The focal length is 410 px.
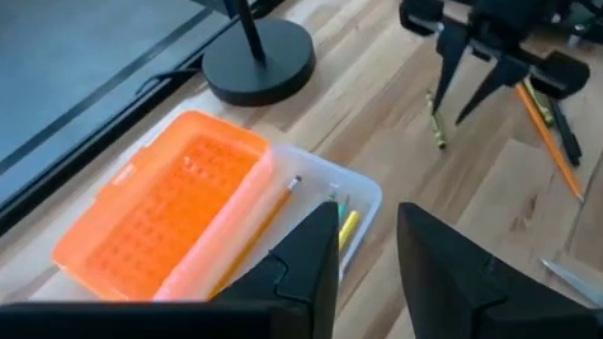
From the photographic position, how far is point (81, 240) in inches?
17.27

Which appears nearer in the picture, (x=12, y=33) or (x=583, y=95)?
(x=583, y=95)

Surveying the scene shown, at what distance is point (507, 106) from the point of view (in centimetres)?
46.8

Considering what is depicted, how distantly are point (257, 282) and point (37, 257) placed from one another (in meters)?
0.492

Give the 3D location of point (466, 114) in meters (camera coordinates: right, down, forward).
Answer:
(0.166, -0.055, 0.397)

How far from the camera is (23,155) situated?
1822 millimetres

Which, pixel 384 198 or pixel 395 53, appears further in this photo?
pixel 395 53

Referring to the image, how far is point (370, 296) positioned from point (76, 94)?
203.3cm

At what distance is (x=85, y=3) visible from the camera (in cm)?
248.0

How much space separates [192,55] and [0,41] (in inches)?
94.00

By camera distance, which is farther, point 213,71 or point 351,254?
point 213,71

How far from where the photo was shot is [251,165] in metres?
0.479

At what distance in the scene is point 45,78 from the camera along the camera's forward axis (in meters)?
2.119

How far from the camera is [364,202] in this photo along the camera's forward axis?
0.431 m

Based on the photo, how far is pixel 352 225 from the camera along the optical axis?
415 mm

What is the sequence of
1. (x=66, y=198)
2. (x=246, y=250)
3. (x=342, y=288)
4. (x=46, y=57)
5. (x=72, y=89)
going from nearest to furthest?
(x=342, y=288), (x=246, y=250), (x=66, y=198), (x=72, y=89), (x=46, y=57)

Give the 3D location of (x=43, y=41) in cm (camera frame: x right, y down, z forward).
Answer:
(-139.5, -70.0, 231.2)

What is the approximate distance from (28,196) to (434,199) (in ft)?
1.514

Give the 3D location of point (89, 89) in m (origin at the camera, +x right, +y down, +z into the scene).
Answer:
(-0.998, -0.381, 2.010)

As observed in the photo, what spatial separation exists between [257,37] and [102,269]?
1.066 feet

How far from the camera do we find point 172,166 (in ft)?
1.642

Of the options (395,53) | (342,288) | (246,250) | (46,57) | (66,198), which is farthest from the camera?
(46,57)

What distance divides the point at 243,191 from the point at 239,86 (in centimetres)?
16.7
